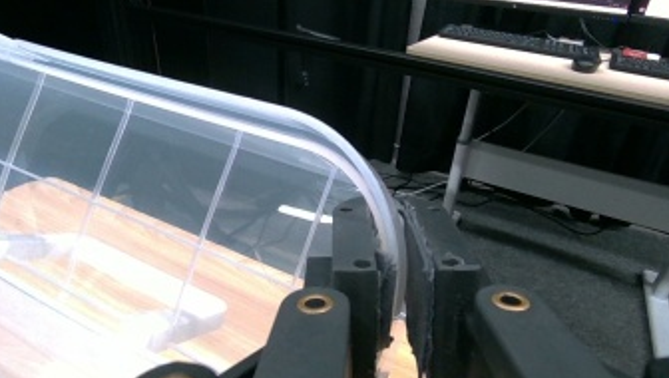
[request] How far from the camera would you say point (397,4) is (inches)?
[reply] roughly 72.7 inches
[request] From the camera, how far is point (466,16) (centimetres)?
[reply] roughly 161.1 centimetres
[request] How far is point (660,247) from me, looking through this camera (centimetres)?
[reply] roughly 168.0 centimetres
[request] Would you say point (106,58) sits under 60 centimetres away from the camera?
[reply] no
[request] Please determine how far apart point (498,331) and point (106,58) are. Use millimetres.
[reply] roughly 1483 millimetres
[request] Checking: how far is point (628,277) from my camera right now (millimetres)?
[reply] roughly 1503 millimetres
